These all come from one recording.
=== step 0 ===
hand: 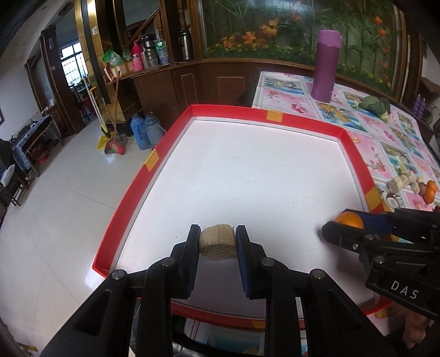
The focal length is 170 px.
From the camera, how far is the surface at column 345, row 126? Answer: about 28.1cm
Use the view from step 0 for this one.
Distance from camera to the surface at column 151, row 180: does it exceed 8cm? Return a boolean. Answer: true
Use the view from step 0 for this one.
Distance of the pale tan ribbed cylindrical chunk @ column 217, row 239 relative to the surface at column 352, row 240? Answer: about 9.9cm
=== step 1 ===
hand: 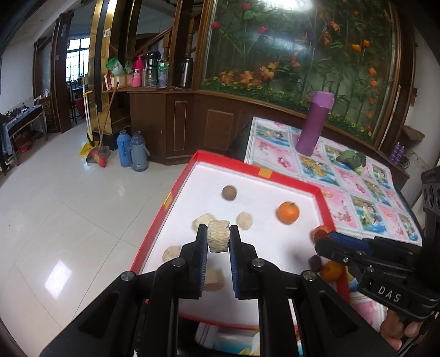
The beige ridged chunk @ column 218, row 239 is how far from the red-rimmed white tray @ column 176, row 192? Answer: about 14.8cm
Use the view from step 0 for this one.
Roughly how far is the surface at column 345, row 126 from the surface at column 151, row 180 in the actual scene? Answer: about 39.4cm
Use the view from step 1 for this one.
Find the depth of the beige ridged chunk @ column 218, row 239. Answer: about 11.1cm
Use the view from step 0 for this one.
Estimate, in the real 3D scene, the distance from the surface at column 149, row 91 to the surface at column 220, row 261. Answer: about 157.6cm
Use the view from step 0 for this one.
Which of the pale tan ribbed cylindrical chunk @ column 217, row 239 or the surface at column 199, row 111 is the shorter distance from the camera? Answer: the pale tan ribbed cylindrical chunk @ column 217, row 239
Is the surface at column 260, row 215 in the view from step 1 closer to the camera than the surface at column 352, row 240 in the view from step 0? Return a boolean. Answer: false
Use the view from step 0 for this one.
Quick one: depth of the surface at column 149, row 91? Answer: about 125.5cm
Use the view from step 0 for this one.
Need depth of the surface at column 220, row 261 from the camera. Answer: about 12.6cm
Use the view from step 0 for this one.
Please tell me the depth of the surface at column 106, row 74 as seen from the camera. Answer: about 117.2cm
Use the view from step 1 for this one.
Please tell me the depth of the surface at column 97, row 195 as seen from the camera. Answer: about 119.3cm
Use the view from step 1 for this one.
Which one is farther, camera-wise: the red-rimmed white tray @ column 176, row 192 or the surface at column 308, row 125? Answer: the surface at column 308, row 125
